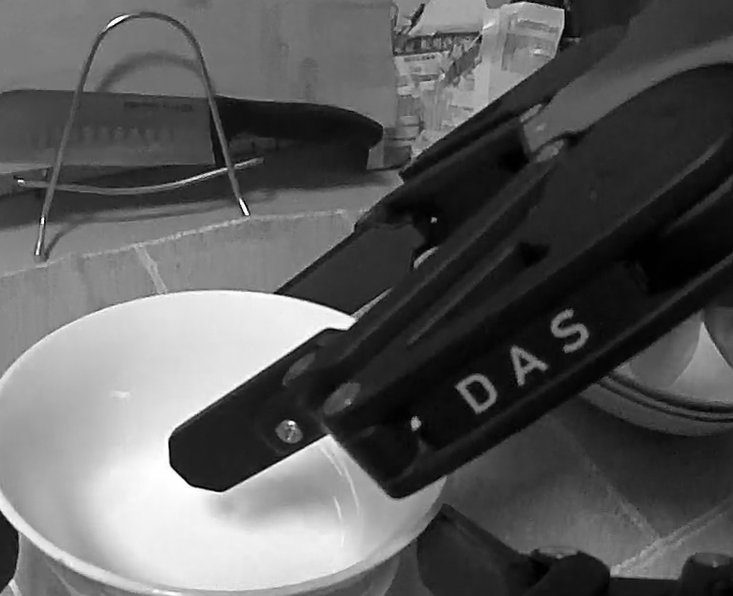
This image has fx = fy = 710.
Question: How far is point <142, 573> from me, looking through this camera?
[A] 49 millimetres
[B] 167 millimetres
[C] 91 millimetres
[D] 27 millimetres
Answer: [B] 167 millimetres

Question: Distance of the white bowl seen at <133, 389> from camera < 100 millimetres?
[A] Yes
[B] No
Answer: [B] No

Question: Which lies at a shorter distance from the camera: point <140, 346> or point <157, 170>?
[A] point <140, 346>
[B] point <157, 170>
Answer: [A] point <140, 346>

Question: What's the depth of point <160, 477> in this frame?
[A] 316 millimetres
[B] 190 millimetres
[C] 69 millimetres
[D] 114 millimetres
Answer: [B] 190 millimetres

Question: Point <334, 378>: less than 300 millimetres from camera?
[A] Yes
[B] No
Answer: [A] Yes

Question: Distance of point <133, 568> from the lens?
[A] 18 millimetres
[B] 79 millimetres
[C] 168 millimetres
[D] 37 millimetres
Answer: [C] 168 millimetres

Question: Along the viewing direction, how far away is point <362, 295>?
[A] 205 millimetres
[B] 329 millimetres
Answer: [A] 205 millimetres

